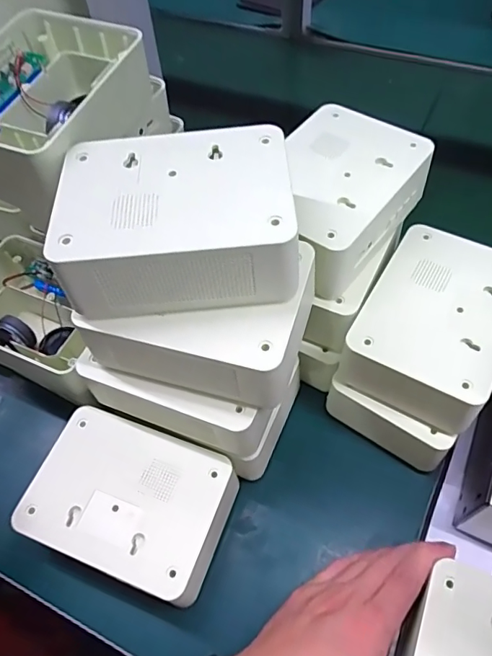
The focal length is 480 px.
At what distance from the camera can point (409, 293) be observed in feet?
1.204

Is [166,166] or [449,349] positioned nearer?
[166,166]

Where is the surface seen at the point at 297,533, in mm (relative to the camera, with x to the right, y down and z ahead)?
(42, 168, 394)

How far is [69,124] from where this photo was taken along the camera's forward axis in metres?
0.306

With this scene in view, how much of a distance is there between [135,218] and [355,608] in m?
0.279

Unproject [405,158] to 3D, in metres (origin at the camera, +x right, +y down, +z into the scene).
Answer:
(0.120, -0.128, 0.364)

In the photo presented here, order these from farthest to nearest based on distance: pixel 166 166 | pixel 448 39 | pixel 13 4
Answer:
pixel 448 39 > pixel 13 4 > pixel 166 166

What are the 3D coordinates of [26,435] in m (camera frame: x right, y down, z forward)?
(-0.210, 0.102, 0.462)

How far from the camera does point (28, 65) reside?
1.171 feet

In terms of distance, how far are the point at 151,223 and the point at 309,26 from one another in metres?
0.695

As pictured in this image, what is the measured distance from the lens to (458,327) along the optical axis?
349 mm

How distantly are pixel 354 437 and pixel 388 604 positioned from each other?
0.462 ft

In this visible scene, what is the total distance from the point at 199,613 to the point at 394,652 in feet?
0.457

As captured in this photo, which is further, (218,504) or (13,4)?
(13,4)

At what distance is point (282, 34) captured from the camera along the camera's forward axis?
80.4 cm

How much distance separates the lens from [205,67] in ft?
2.716

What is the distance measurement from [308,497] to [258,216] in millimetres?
250

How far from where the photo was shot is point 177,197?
28.0cm

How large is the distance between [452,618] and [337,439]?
0.507 feet

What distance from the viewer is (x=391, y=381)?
13.75 inches

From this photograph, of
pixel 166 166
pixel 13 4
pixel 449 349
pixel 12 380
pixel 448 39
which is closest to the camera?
pixel 166 166

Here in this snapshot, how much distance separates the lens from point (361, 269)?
375 millimetres

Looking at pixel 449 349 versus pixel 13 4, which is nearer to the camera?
pixel 449 349
